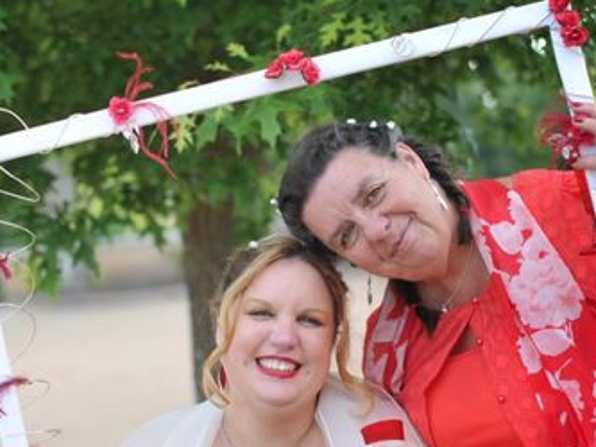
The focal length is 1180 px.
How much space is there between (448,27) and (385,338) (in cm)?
76

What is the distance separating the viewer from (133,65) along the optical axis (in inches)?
157

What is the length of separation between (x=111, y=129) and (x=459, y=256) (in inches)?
34.0

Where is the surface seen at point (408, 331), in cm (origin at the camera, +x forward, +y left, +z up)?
(283, -26, -26)

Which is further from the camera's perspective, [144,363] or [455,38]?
[144,363]

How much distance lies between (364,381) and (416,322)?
0.19m

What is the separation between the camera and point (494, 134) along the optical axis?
5602mm

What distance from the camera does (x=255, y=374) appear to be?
8.75ft

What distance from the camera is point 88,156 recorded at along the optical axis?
421 cm

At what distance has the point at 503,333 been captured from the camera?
2.64 m

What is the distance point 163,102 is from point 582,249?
0.96 meters

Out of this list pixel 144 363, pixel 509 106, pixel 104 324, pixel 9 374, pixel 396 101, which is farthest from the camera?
pixel 104 324

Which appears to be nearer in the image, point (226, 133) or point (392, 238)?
point (392, 238)

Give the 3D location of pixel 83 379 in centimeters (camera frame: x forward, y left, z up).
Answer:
(1211, 223, -162)

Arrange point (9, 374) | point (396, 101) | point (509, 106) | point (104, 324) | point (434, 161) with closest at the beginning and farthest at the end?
point (9, 374) < point (434, 161) < point (396, 101) < point (509, 106) < point (104, 324)

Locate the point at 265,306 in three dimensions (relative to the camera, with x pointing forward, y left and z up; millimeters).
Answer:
(2699, 74, -190)

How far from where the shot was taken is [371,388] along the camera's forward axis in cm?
279

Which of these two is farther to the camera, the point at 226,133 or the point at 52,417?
the point at 52,417

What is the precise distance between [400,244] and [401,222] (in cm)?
5

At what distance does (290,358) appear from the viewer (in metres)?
2.67

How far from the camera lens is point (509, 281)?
8.62 ft

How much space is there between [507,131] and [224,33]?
2.08 metres

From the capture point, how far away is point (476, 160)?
4.45 m
